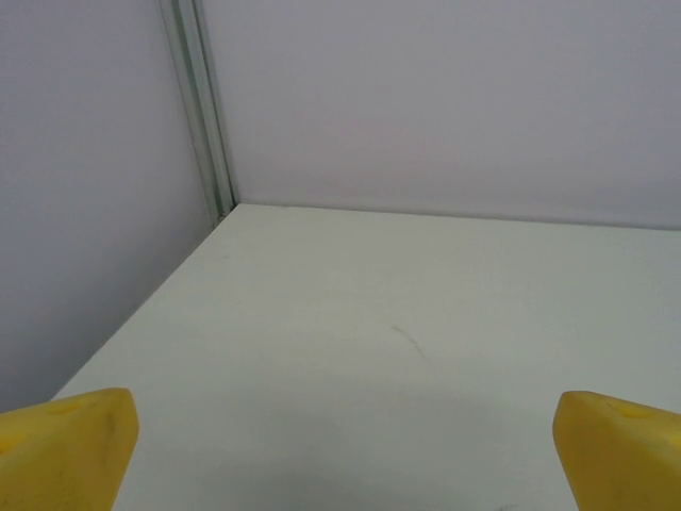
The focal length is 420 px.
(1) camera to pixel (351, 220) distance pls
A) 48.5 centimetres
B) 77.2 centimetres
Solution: A) 48.5 centimetres
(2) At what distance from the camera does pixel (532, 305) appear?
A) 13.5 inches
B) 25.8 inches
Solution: A) 13.5 inches
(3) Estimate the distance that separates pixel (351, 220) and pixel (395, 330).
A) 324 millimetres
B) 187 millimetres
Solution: B) 187 millimetres
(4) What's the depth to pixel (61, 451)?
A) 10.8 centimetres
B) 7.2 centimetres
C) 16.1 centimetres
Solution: B) 7.2 centimetres
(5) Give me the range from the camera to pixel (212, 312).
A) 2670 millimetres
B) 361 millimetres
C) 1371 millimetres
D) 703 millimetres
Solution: B) 361 millimetres
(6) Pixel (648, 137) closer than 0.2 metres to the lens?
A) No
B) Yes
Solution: A) No
